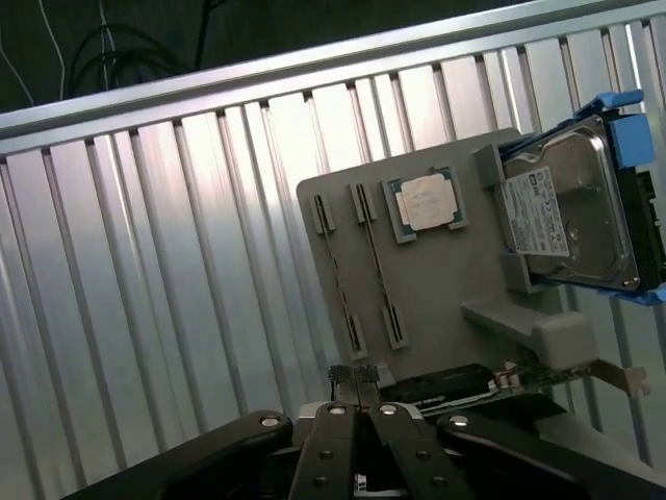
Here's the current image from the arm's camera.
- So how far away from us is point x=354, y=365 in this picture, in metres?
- 0.361 m.
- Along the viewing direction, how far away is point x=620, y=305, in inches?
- 15.0 in.
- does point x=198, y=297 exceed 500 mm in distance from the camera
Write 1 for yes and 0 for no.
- 0
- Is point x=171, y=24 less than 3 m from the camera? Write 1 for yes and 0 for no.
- 1
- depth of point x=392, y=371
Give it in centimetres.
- 36.0 cm.
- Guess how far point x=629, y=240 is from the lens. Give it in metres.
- 0.221 m.
